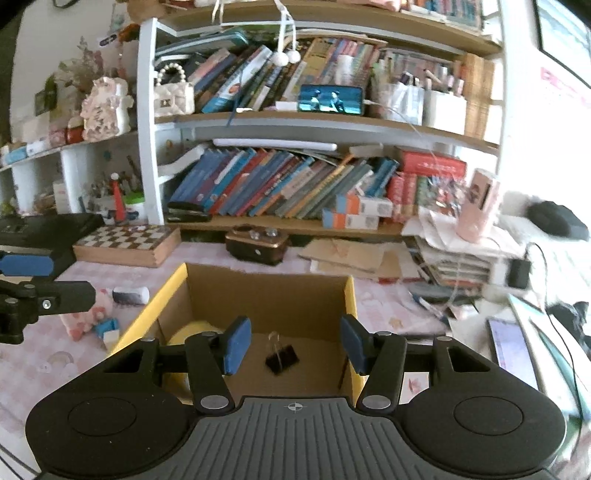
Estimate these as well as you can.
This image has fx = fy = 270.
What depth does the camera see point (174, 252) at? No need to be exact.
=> 25 inches
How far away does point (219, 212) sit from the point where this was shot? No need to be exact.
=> 29 inches
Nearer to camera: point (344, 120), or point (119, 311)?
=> point (119, 311)
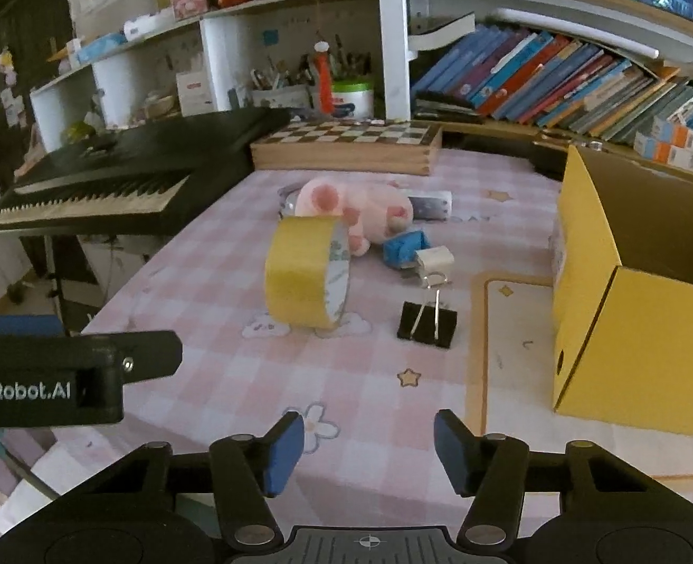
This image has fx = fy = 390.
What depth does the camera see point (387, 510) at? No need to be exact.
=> 8 inches
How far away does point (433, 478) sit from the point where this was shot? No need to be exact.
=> 8 inches
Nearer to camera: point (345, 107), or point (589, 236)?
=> point (589, 236)
